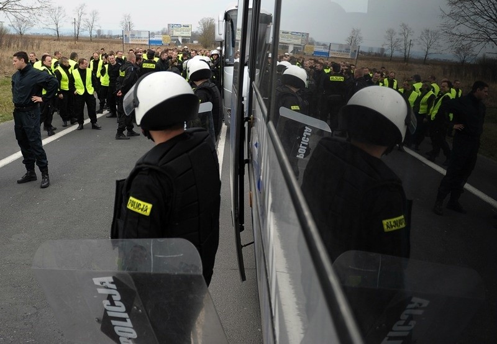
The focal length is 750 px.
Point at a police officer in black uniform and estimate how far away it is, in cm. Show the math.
Pixel: (171, 172)
Edge pixels: (161, 71), (208, 284)
Size in pixels = √((208 - 161)² + (284 - 71)²) = 218 px
True size ≈ 98.0 cm
Distance = focal length · true size / size in pixels = 750 · 98.0 / 218 = 337.2 cm
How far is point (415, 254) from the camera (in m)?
1.837
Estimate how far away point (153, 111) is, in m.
3.357
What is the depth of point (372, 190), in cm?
203.1
